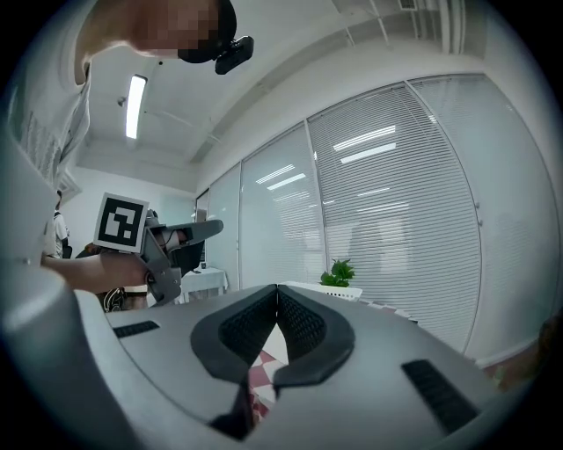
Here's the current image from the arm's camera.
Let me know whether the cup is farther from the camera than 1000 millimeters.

Not in this picture

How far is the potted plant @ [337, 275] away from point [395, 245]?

~424 millimeters

